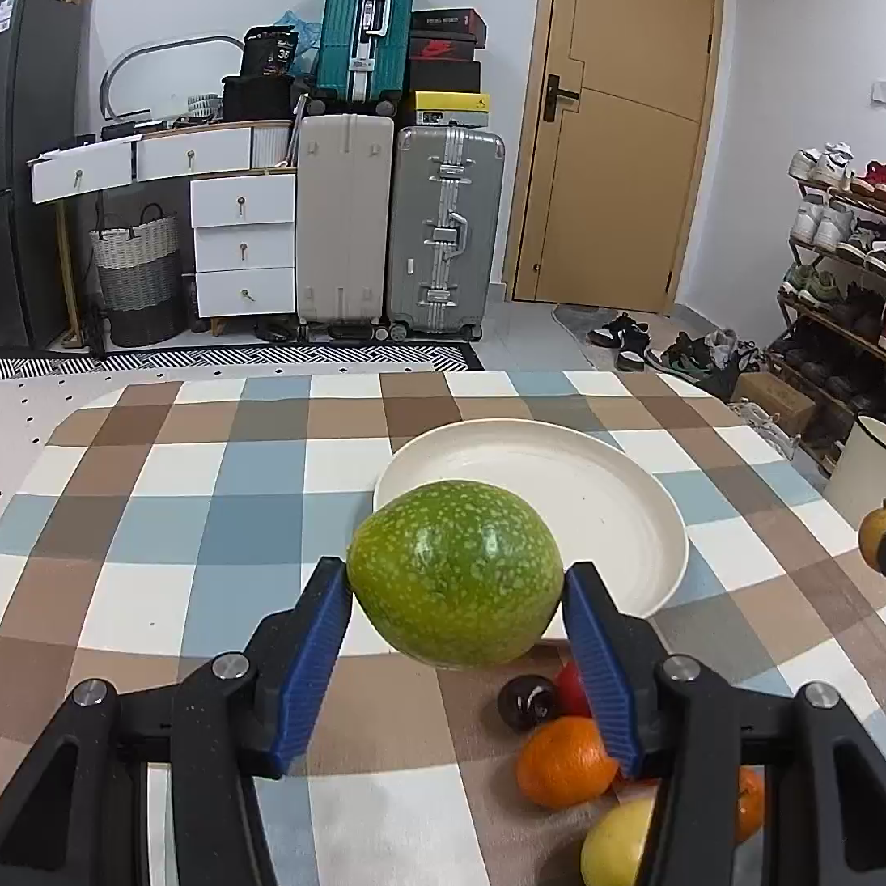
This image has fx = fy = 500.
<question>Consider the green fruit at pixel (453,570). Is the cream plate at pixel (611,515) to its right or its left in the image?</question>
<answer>right</answer>
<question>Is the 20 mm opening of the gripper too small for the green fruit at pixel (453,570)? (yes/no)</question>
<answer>yes</answer>
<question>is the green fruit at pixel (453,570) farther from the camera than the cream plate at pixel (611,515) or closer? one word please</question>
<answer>closer</answer>
